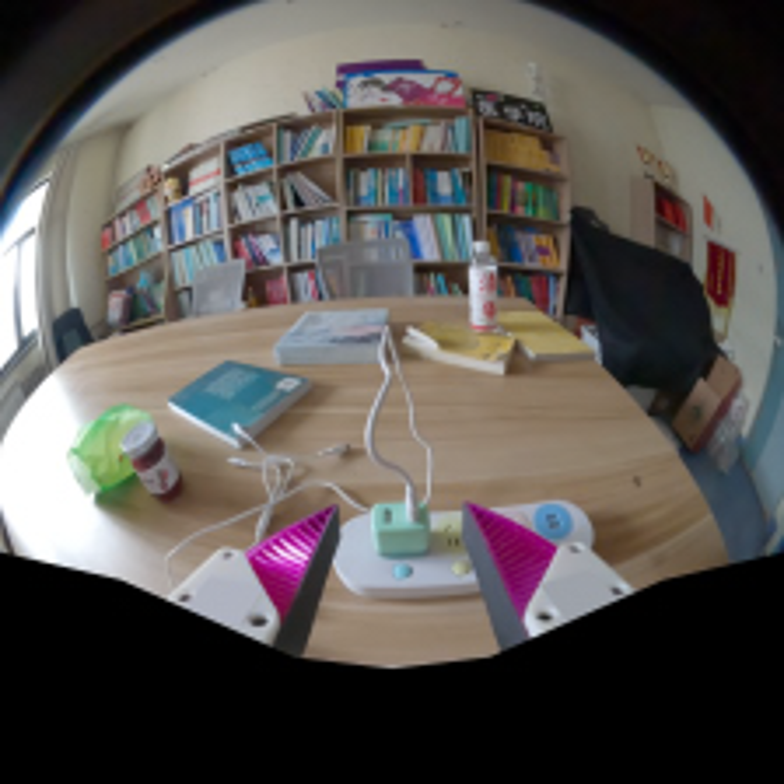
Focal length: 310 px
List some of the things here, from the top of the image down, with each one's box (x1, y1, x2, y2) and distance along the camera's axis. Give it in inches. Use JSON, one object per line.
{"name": "wooden bookshelf", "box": [150, 105, 570, 322], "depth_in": 53.7}
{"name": "wooden bookshelf", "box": [476, 119, 570, 322], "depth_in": 54.0}
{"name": "clear plastic bottle", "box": [469, 242, 497, 332], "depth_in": 22.3}
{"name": "thick gray book", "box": [273, 308, 388, 364], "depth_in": 23.0}
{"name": "yellow book", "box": [497, 312, 595, 360], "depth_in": 24.9}
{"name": "yellow book", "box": [402, 322, 514, 374], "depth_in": 22.5}
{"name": "teal book", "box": [168, 360, 312, 448], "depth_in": 17.8}
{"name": "dark red jar", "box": [122, 420, 182, 500], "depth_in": 9.8}
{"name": "white power strip", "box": [332, 500, 595, 598], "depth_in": 8.0}
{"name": "green charger plug", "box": [371, 504, 430, 556], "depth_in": 7.7}

